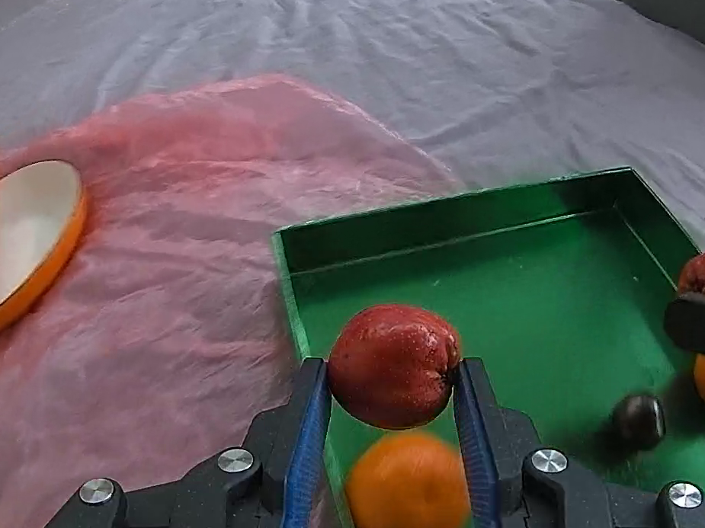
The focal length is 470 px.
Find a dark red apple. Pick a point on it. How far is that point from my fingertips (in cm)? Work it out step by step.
Where the fingertips would meet: pixel (386, 374), depth ≈ 13.1 cm
Dark red apple: pixel (394, 366), depth ≈ 10.7 cm
Forward = object depth - fingertip depth = 10.7 - 13.1 = -2.4 cm
Right of the fingertips ≈ 0.2 cm
Down from the fingertips ≈ -0.8 cm
Distance = √(forward² + right² + down²) = √((-2.4)² + 0.2² + (-0.8)²) = 2.5 cm
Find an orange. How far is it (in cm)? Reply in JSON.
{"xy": [407, 492], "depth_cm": 13.7}
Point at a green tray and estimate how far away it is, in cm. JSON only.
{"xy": [463, 218], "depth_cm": 24.9}
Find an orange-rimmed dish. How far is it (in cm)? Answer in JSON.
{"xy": [28, 264], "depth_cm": 24.2}
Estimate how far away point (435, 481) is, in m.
0.140
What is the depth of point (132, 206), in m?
0.274
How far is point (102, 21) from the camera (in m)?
0.540
